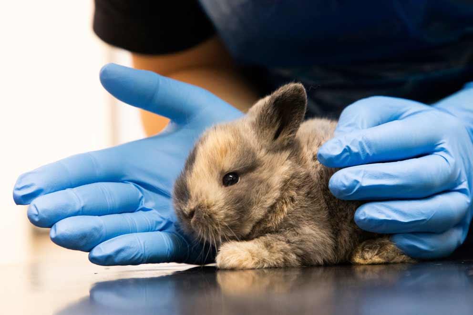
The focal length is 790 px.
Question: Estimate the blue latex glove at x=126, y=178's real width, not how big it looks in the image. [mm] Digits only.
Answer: 111

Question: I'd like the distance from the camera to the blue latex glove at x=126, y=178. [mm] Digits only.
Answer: 497

